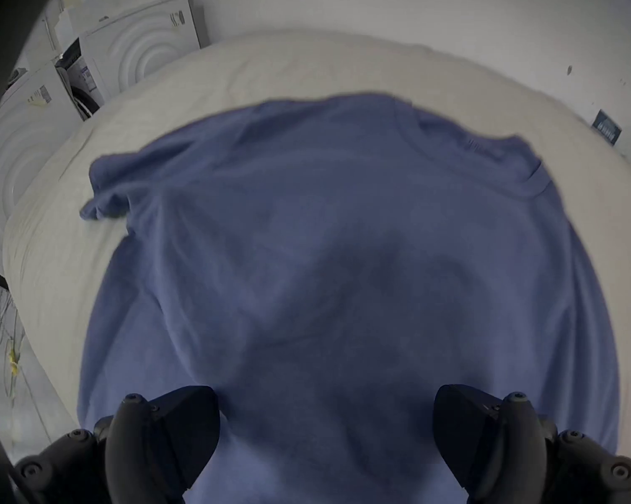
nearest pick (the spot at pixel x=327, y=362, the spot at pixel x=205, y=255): the spot at pixel x=327, y=362
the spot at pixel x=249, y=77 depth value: 12 inches
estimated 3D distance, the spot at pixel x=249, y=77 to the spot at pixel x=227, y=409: 17 inches
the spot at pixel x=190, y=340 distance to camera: 6 inches
